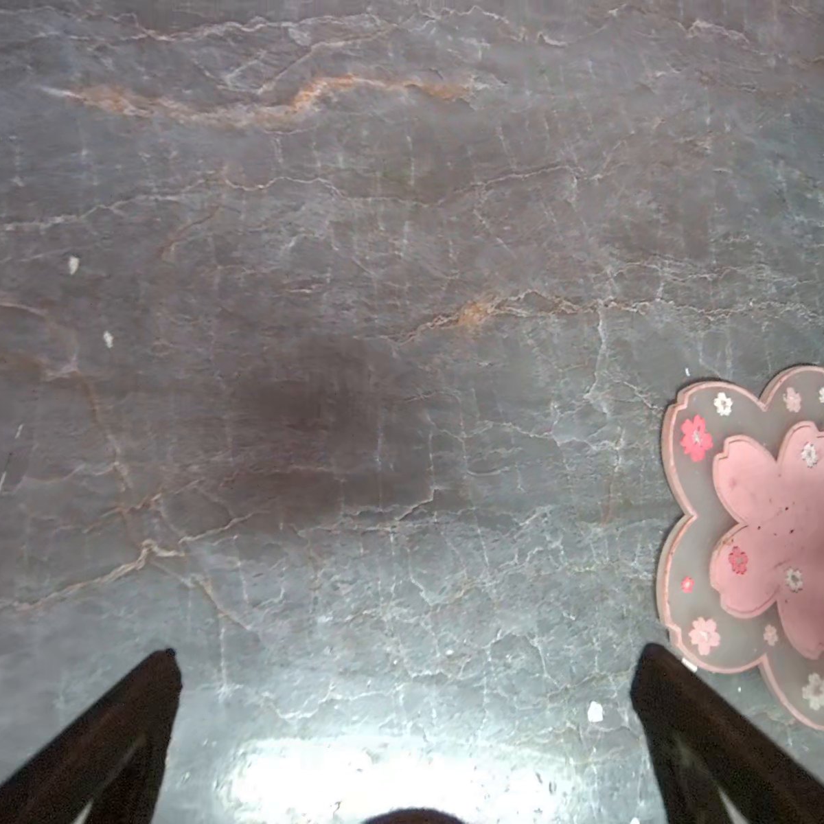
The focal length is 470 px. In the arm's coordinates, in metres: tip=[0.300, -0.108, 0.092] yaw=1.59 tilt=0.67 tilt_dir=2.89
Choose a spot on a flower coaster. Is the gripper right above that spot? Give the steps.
Flower coaster: pixel (793, 551)
Where the gripper would land: (356, 593)
Gap right in the picture ≈ 0.205 m
Gap up in the picture ≈ 0.008 m
Picture right, in the arm's axes = (cos(yaw), sin(yaw)) = (cos(1.59), sin(1.59)) = (-0.019, 1.000)
Picture up, in the arm's axes = (-sin(yaw), cos(yaw)) = (-1.000, -0.019)
Move = gap right × picture right + gap up × picture up = 0.205 × (-0.019, 1.000) + 0.008 × (-1.000, -0.019) = (-0.012, 0.205) m
Goal = tip + move = (0.300, -0.108) + (-0.012, 0.205) = (0.288, 0.097) m
Distance to move = √((-0.012)² + 0.205²) = 0.205 m
Lined up (within 0.02 m)? 0.205 ≥ 0.02, so no
